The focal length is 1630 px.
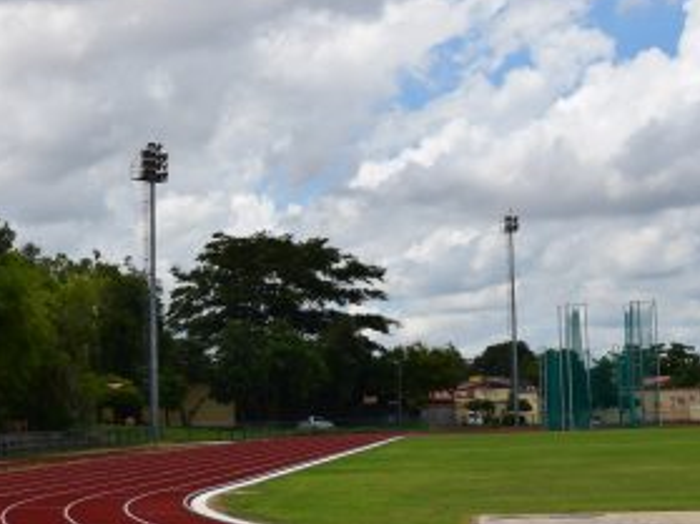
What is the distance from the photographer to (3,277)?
56860mm

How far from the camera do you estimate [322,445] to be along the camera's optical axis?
66.6m

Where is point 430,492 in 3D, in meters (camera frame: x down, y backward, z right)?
(4.42, -31.12, 1.52)

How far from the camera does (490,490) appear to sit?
31.4 m

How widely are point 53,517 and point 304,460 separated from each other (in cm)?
2341

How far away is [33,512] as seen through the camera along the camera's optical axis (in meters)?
27.9

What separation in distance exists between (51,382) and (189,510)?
1655 inches

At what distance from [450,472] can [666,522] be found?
56.0 feet

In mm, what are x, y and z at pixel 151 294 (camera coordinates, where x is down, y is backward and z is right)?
(1348, -66597, -8174)

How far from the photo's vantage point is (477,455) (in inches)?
2006

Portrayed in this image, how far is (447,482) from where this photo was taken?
3468cm

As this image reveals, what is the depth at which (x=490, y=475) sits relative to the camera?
1471 inches

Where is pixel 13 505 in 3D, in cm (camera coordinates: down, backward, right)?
(454, -2994, -626)

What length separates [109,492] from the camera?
33473mm

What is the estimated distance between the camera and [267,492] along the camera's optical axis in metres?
32.1
